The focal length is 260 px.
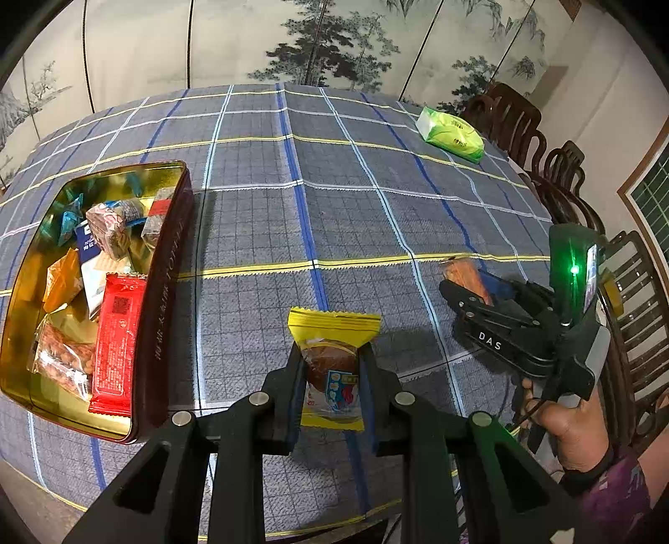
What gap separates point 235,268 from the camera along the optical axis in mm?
209

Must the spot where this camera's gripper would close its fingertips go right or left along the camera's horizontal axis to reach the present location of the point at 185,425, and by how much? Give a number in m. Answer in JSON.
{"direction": "left", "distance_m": 0.043}

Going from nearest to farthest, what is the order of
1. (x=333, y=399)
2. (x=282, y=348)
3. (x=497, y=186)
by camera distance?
(x=333, y=399)
(x=282, y=348)
(x=497, y=186)

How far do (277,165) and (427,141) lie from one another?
12.54 inches

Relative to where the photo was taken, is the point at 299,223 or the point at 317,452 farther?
the point at 299,223

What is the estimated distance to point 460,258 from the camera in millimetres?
280

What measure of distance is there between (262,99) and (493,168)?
535 millimetres

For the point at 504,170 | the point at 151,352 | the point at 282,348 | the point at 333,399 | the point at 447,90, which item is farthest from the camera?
the point at 447,90

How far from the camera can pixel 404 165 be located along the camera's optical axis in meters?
0.36

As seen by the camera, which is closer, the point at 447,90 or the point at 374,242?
the point at 374,242

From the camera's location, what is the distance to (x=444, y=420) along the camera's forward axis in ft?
0.22

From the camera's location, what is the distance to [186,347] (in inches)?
6.59

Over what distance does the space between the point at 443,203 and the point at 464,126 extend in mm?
266

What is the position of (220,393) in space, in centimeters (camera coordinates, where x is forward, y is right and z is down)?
(15.9, -8.0, 7.7)

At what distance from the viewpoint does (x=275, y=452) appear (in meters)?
0.06

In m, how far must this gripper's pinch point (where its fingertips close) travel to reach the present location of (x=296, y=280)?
0.10

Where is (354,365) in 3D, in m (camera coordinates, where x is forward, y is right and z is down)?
(0.104, 0.009, 0.034)

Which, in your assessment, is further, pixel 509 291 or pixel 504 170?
pixel 504 170

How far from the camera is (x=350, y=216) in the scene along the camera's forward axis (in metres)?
0.27

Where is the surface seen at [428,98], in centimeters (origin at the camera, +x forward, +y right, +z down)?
(102.6, 50.2, -97.8)

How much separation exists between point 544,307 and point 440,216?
0.18 meters

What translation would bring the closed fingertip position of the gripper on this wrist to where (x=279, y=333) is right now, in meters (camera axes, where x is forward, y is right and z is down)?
(0.061, -0.041, 0.003)

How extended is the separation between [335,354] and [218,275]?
14.4 centimetres

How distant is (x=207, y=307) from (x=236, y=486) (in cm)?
16.8

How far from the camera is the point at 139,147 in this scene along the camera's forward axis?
26.4 cm

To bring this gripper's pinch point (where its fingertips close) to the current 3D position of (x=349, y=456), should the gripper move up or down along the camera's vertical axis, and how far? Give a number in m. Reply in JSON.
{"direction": "down", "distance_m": 0.090}

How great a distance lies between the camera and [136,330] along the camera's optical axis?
0.12 metres
